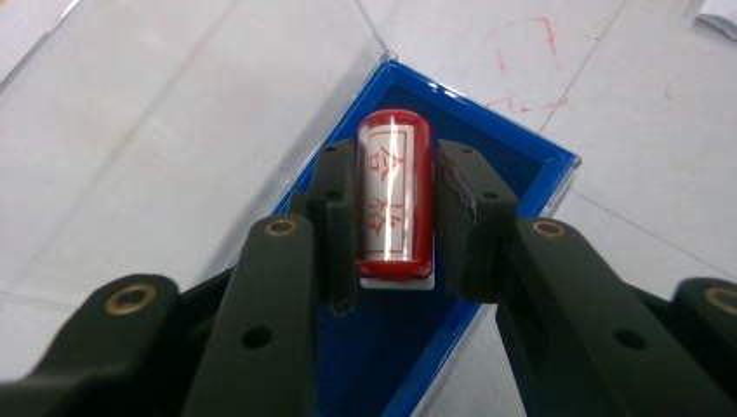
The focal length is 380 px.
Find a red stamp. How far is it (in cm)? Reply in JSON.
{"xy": [395, 195], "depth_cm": 10.3}
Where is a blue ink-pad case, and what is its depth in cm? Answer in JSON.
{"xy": [511, 165], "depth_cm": 13.8}
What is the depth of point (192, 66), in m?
0.190
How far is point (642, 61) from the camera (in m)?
0.154
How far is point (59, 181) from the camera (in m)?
0.185
